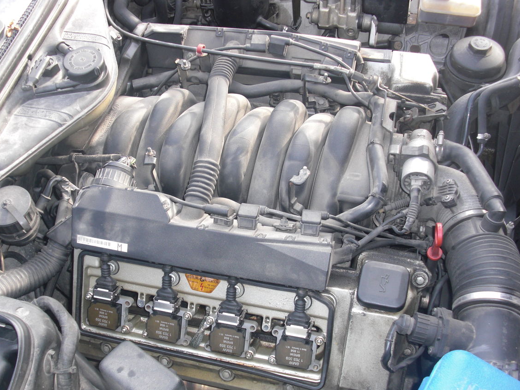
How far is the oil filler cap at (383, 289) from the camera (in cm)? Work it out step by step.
Endpoints: (358, 282), (407, 290)
Physical span ≈ 6.6 cm
Span in the image = √((407 - 358)² + (290 - 282)²) = 50 px
Focal length ≈ 610 px
Depth = focal length × physical span / span in the image = 610 × 6.6 / 50 = 80.5 cm
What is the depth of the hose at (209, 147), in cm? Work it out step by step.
Endpoints: (226, 56), (194, 219)
Physical span ≈ 25.3 cm
Span in the image = √((226 - 194)² + (219 - 56)²) = 166 px
Depth = focal length × physical span / span in the image = 610 × 25.3 / 166 = 93.0 cm
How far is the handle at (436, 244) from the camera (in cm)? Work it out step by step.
Endpoints: (441, 223), (430, 260)
Physical span ≈ 5.2 cm
Span in the image = √((441 - 430)² + (260 - 223)²) = 39 px
Depth = focal length × physical span / span in the image = 610 × 5.2 / 39 = 81.3 cm
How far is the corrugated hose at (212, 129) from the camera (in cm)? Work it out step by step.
Endpoints: (227, 57), (194, 219)
Physical span ≈ 25.1 cm
Span in the image = √((227 - 194)² + (219 - 57)²) = 165 px
Depth = focal length × physical span / span in the image = 610 × 25.1 / 165 = 92.8 cm
